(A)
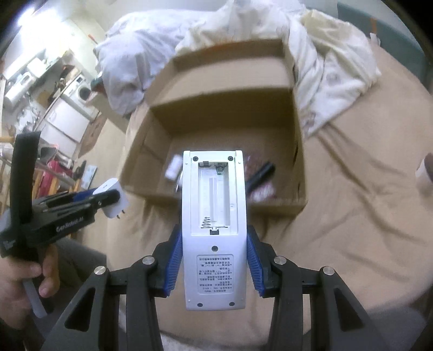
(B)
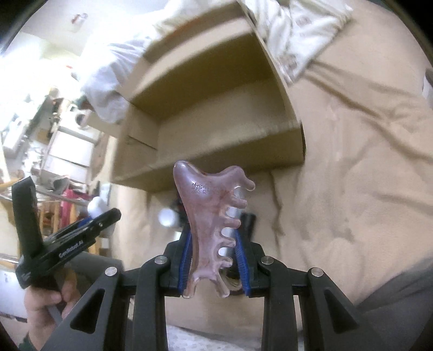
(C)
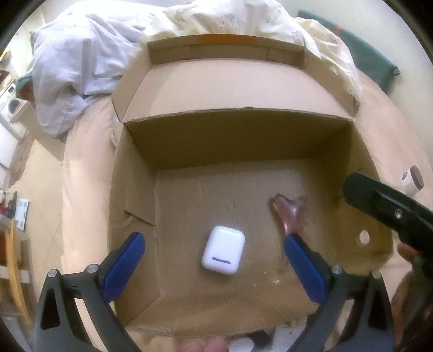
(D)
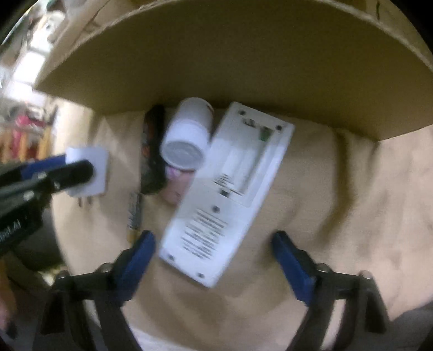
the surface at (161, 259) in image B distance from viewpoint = 8 centimeters
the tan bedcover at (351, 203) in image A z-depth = 21 centimeters
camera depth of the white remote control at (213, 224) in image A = 11 centimeters
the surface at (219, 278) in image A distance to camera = 10 centimeters
